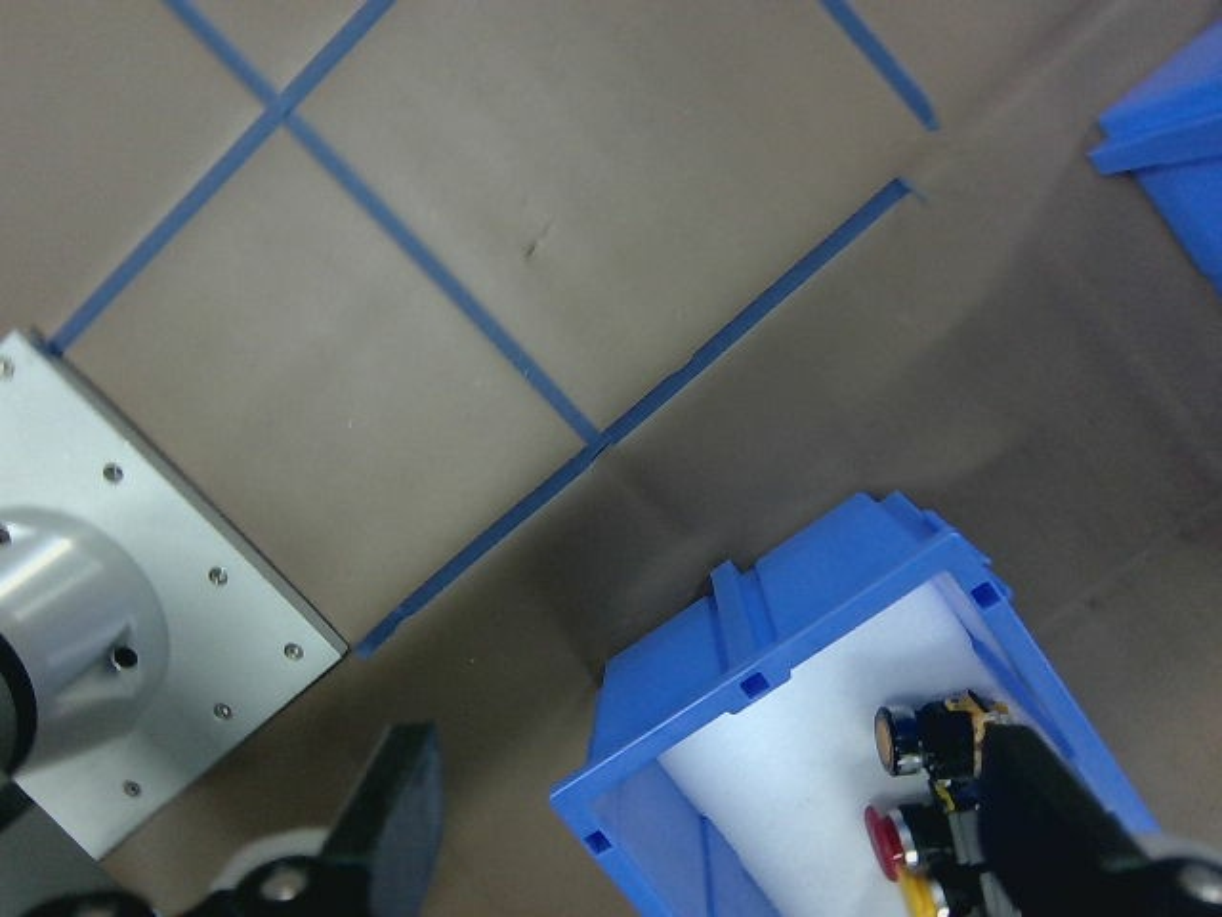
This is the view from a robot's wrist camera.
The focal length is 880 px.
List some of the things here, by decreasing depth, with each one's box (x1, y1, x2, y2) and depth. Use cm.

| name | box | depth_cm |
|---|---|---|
| blue plastic bin | [552, 495, 1157, 917] | 38.1 |
| blue plastic bin | [1090, 21, 1222, 292] | 37.4 |

